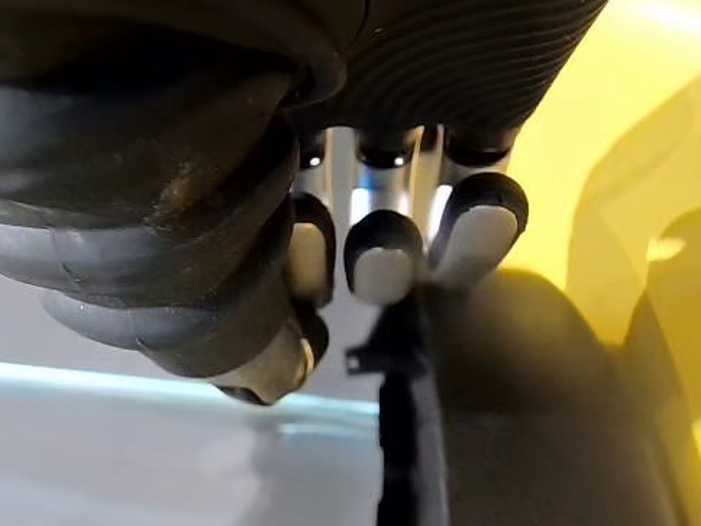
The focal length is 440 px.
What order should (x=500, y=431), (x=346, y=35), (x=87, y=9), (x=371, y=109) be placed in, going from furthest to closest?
(x=500, y=431) → (x=371, y=109) → (x=346, y=35) → (x=87, y=9)

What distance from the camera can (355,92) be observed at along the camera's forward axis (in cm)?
8.8

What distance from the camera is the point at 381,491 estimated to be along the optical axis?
15.6 centimetres

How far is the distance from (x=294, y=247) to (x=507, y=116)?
0.178 feet

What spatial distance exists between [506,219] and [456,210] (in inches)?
0.47

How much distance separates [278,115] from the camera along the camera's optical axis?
0.237ft

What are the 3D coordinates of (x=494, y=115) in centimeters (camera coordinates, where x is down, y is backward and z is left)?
(-3.0, -9.7, -2.9)

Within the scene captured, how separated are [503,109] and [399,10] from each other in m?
0.035

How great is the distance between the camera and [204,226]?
0.060 m

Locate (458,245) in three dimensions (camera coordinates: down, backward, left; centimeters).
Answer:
(-0.4, -12.2, -2.9)

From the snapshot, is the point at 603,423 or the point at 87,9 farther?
the point at 603,423

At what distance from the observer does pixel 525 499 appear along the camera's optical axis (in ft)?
0.389

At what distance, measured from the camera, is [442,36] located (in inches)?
2.94

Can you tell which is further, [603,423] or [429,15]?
[603,423]

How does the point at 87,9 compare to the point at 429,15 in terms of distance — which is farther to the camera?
the point at 429,15

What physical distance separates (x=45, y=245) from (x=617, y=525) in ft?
0.501

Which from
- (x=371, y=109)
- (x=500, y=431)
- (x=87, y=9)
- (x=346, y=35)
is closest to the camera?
(x=87, y=9)

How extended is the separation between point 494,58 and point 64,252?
0.075 meters

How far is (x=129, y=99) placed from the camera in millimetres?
47

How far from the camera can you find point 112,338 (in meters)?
0.079

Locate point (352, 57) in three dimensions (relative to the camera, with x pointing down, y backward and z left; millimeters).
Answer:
(-33, -76, 0)

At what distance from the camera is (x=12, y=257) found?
2.45 inches

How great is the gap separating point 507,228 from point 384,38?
0.061m
